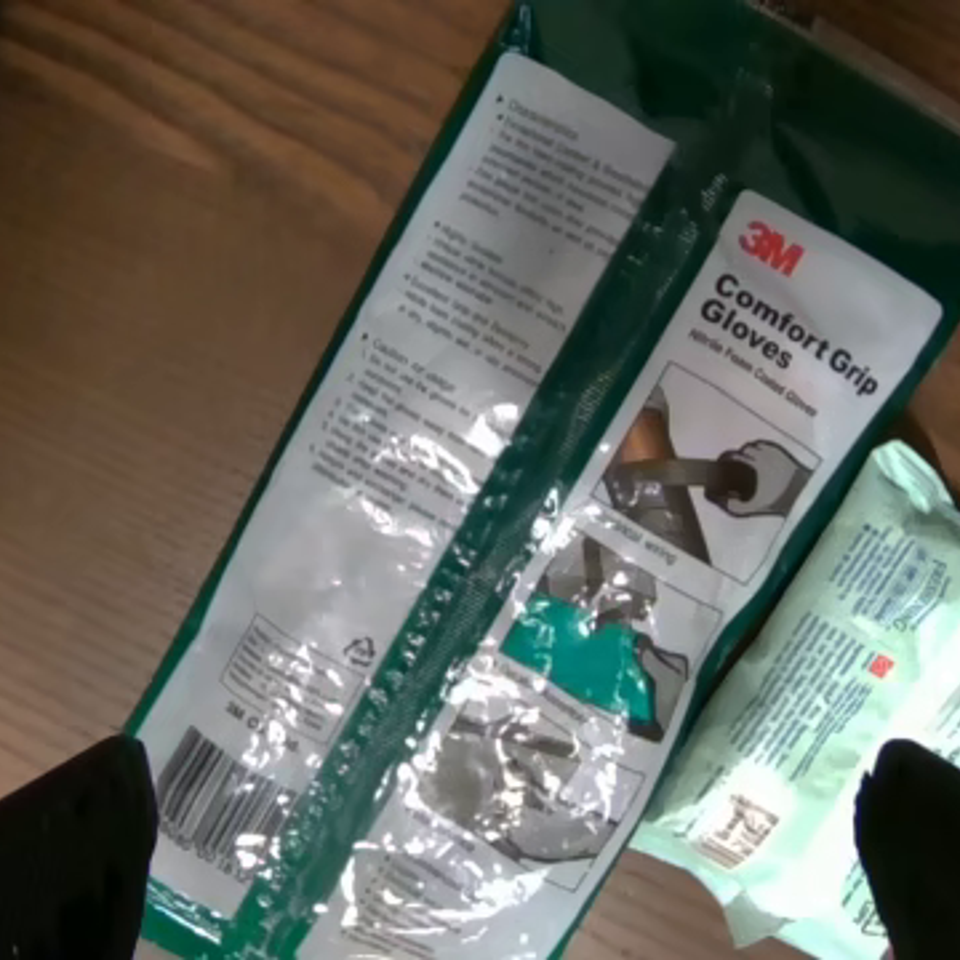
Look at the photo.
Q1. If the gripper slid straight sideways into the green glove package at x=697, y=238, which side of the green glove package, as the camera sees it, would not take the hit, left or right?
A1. Right.

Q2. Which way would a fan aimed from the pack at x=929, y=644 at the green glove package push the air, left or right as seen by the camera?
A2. Left.

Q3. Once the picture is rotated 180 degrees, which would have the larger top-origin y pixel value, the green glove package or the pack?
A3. The green glove package.

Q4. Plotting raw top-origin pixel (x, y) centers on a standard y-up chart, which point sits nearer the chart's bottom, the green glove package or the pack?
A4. The green glove package.

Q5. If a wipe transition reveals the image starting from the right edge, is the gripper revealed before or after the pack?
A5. After.

